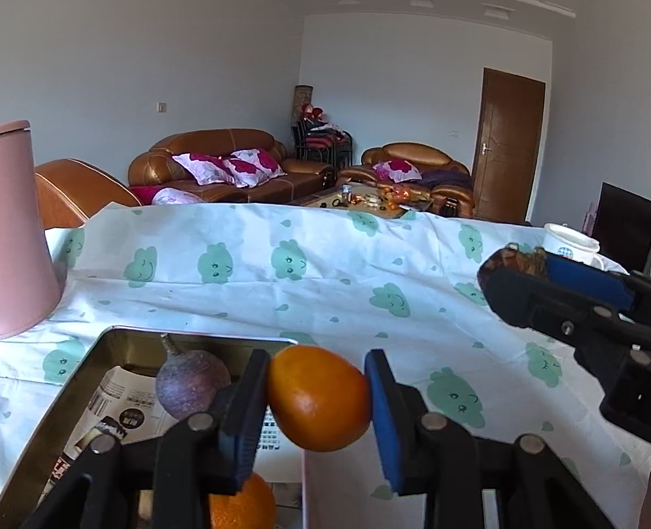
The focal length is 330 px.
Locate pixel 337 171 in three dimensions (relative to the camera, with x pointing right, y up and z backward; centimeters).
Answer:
(15.6, 115.2, -398.4)

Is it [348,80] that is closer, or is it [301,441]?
[301,441]

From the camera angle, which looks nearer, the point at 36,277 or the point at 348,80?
the point at 36,277

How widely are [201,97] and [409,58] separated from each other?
277.9 cm

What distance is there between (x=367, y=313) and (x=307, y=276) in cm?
9.8

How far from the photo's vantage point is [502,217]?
4024 mm

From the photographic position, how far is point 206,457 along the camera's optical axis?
0.07 meters

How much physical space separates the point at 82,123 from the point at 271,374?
2.64m

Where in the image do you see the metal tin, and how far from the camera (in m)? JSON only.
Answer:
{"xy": [56, 425], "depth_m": 0.129}

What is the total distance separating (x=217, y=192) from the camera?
217.0 cm

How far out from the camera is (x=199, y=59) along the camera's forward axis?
8.651 ft

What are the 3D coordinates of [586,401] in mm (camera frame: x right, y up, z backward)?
(244, -124, -217)

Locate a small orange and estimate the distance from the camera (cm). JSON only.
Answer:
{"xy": [320, 398], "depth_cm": 9.4}

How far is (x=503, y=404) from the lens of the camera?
0.748 feet

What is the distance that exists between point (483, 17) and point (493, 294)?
4748 mm

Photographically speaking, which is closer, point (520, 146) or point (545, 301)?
point (545, 301)

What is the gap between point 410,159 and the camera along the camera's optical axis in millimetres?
3829

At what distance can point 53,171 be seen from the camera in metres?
0.97

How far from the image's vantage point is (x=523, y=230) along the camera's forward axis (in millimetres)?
531
